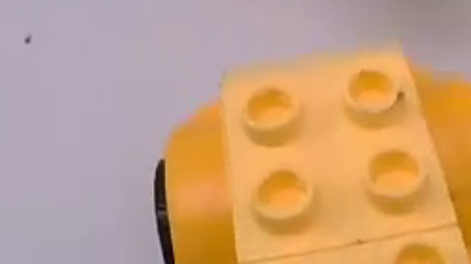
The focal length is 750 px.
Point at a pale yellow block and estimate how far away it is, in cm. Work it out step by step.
Position in the image: (329, 141)
Edges: (231, 169), (429, 133)
Span in the image = sqrt((429 - 231)**2 + (169 - 133)**2) = 201 px
Physical span ~ 3.1 cm
Depth = focal length * physical span / span in the image = 750 * 3.1 / 201 = 11.6 cm
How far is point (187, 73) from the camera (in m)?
0.181
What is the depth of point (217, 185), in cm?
11.9
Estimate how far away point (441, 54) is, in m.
0.179
